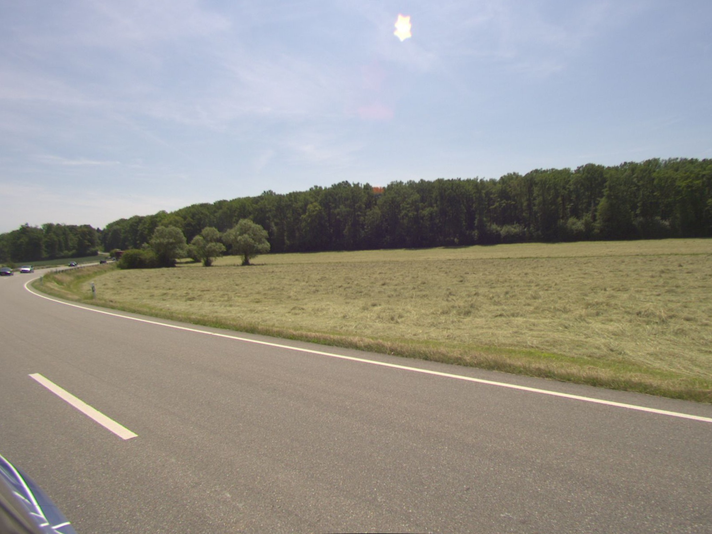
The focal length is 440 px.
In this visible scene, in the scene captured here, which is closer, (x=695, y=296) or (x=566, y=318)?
(x=566, y=318)

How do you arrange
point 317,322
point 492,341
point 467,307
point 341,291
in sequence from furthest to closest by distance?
point 341,291
point 467,307
point 317,322
point 492,341

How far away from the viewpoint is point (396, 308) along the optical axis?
20.8 m

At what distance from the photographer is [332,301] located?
26678 millimetres

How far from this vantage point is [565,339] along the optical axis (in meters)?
11.2

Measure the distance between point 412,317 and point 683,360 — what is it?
969 cm

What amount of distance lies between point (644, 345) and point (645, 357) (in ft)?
3.66

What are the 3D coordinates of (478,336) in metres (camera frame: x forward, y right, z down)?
(12.83, 3.59, 1.99)

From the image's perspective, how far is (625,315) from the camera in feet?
44.7

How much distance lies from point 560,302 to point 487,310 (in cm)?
355

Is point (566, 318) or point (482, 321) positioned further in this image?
point (482, 321)

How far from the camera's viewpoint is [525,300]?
69.8 feet

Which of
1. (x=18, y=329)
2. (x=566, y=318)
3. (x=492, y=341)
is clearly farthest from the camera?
(x=566, y=318)

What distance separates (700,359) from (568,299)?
11.6m

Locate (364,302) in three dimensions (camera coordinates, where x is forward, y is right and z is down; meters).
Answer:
(25.37, 0.54, 1.99)

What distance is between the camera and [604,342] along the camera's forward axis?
1025cm

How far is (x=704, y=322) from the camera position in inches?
515

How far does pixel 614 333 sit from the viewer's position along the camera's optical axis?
11.7 meters

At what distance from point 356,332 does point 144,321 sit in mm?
6778

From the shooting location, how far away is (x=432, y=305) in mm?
21640

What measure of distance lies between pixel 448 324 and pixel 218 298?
22304 millimetres

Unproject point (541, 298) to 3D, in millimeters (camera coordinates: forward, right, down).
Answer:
(21619, 9220, 1515)

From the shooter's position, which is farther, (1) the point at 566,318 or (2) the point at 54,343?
(1) the point at 566,318
